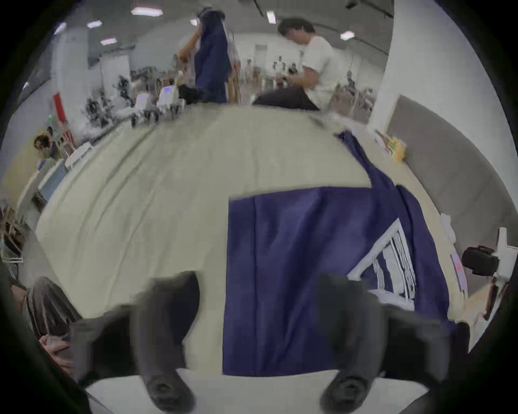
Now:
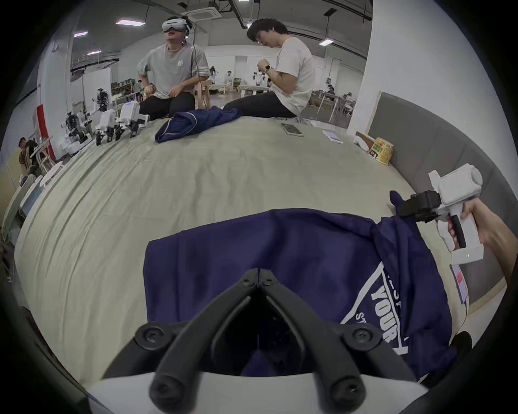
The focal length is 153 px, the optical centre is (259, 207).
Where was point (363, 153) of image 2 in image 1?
[380, 149]
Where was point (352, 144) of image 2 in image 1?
[371, 141]
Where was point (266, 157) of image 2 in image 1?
[303, 146]
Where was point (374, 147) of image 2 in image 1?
[390, 145]
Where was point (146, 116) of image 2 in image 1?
[183, 101]
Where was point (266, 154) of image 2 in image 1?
[303, 143]
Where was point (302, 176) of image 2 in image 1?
[333, 163]
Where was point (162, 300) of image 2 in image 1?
[242, 241]
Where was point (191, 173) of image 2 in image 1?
[246, 153]
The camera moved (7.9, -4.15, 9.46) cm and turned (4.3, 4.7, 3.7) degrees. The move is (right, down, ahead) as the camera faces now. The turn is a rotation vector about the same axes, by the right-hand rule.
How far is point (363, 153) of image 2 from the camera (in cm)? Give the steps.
In image 1: (380, 149)
Lens distortion: too large to triangulate
Estimated depth ≈ 61.4 cm
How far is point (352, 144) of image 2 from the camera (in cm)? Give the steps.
In image 1: (371, 141)
Lens distortion: too large to triangulate
Estimated depth ≈ 67.8 cm
